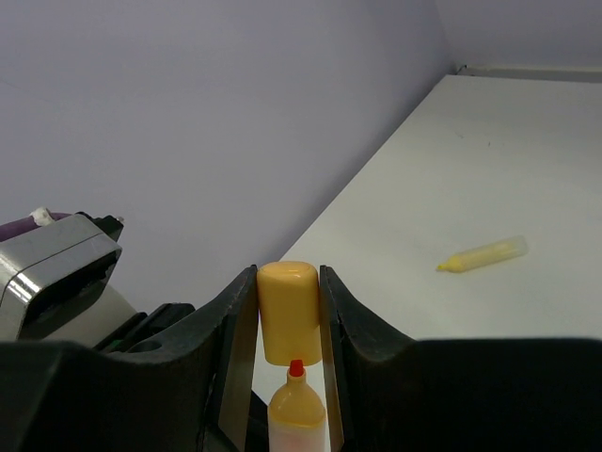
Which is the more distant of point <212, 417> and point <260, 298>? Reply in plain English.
Between point <212, 417> and point <260, 298>, the one lying at greater depth is point <260, 298>.
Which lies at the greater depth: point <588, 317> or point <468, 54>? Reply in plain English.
Out of point <588, 317> and point <468, 54>, the one further from the camera is point <468, 54>.
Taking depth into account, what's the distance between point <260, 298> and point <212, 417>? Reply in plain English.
From point <260, 298> to point <212, 417> it is 2.8 in.
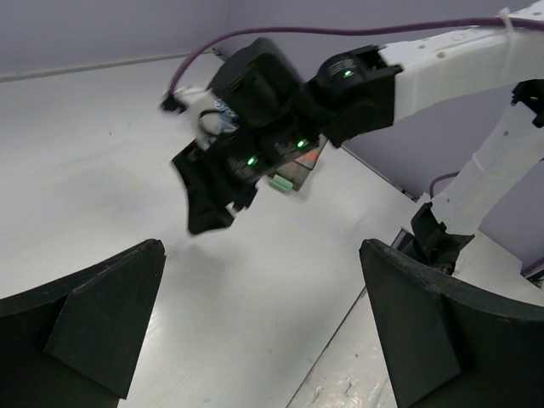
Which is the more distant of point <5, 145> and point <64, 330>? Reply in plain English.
Between point <5, 145> and point <64, 330>, the one lying at greater depth is point <5, 145>.
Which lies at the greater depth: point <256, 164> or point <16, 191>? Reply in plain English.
Out of point <256, 164> and point <16, 191>, the one further from the camera is point <16, 191>.
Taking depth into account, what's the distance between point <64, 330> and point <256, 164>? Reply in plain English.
From point <64, 330> to point <256, 164> it is 11.6 in.
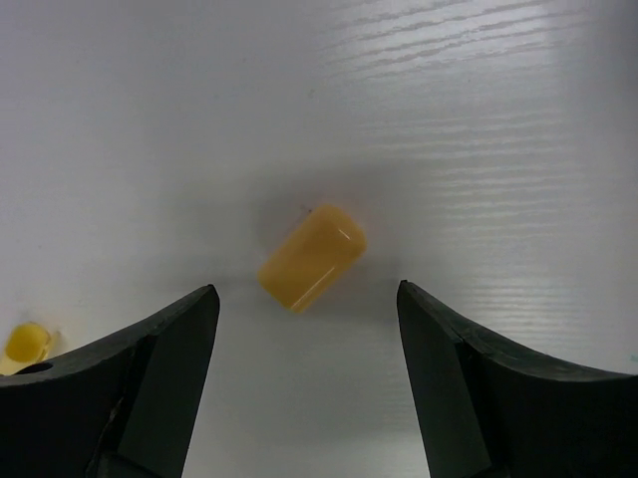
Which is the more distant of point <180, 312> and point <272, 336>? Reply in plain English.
Between point <180, 312> and point <272, 336>, the one lying at greater depth is point <272, 336>.
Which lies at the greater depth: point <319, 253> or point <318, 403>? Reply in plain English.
Out of point <319, 253> and point <318, 403>, the one further from the camera is point <318, 403>.
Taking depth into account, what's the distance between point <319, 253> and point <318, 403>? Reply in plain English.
From point <319, 253> to point <318, 403> it is 3.1 in.
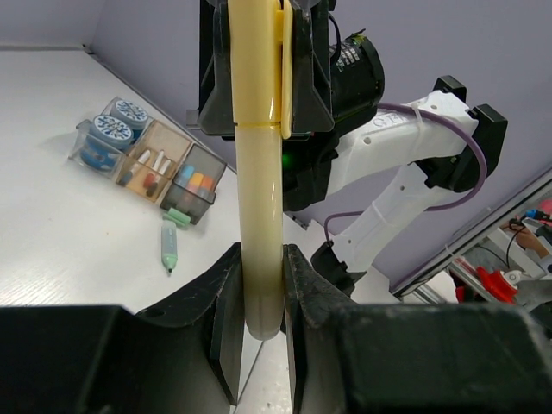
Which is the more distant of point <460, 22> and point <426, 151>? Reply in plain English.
Between point <460, 22> and point <426, 151>, the one lying at greater depth is point <460, 22>.
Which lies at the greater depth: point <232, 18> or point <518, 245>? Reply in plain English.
Out of point <232, 18> and point <518, 245>, the one further from the camera is point <518, 245>.
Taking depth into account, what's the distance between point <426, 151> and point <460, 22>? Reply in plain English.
From point <426, 151> to point <460, 22> it is 17.5 in.
